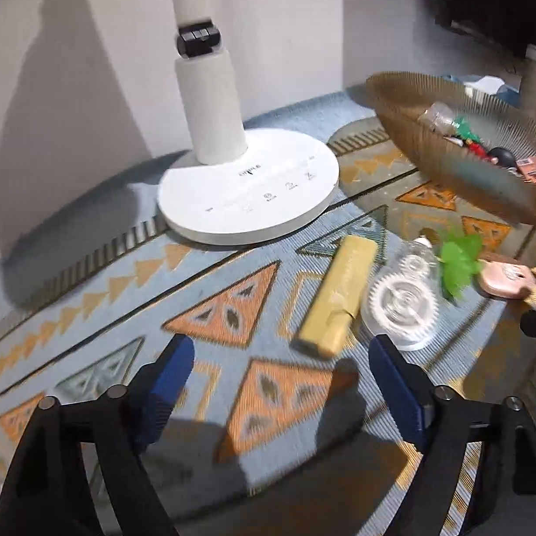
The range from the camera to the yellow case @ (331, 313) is 13.8 cm.
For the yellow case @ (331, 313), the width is 2.5 cm.
